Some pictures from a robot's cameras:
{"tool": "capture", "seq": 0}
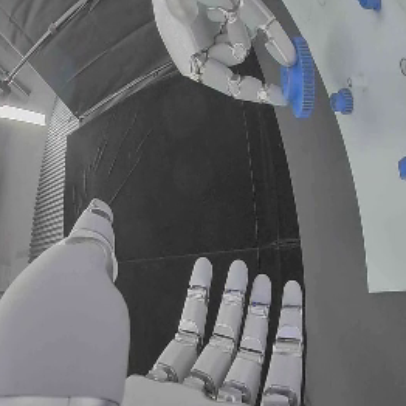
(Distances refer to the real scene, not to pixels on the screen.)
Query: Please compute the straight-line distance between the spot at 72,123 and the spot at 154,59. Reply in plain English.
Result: The vector from the spot at 72,123 to the spot at 154,59 has a length of 27.3 inches.
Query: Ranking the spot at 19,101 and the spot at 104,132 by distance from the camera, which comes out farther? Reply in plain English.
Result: Comparing the spot at 104,132 and the spot at 19,101, the more distant object is the spot at 19,101.
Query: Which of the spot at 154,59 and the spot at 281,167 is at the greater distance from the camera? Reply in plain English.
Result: In this photo, of the spot at 154,59 and the spot at 281,167, the more distant one is the spot at 154,59.
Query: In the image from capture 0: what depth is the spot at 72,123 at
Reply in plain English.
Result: The spot at 72,123 has a depth from the camera of 51.1 inches.
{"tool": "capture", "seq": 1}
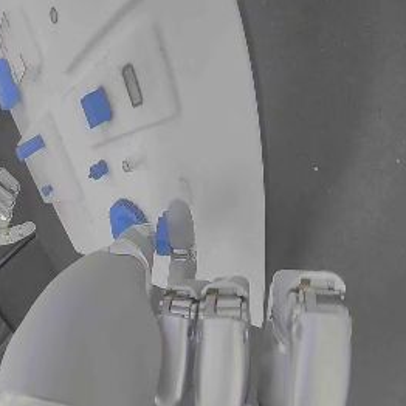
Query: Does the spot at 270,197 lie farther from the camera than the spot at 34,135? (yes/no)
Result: No
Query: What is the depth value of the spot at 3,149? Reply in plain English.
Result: Measured from the camera, the spot at 3,149 is 15.8 inches away.
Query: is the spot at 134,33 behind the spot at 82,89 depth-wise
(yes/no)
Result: No
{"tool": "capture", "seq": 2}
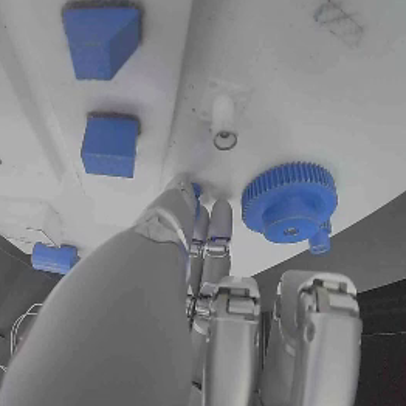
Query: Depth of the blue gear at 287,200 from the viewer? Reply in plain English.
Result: The range from the camera to the blue gear at 287,200 is 4.9 inches.
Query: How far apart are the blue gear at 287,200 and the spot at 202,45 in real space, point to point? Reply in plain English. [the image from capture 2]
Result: From the blue gear at 287,200 to the spot at 202,45 it is 3.3 inches.
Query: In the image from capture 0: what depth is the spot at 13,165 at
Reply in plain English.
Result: The range from the camera to the spot at 13,165 is 61.6 inches.
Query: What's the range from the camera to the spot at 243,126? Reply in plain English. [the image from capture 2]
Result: Measured from the camera, the spot at 243,126 is 4.0 inches away.
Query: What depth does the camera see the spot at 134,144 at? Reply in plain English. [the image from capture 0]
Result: The spot at 134,144 appears at a camera distance of 40.8 inches.
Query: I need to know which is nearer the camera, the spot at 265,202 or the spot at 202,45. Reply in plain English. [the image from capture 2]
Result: In the depth comparison of the spot at 265,202 and the spot at 202,45, the closer one is the spot at 202,45.
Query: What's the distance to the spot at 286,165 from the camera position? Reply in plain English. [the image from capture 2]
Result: Seen from the camera, the spot at 286,165 lies at a depth of 4.8 inches.
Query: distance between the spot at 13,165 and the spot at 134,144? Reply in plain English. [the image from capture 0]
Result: Taking depth into account, the spot at 13,165 and the spot at 134,144 are 63.9 inches apart.
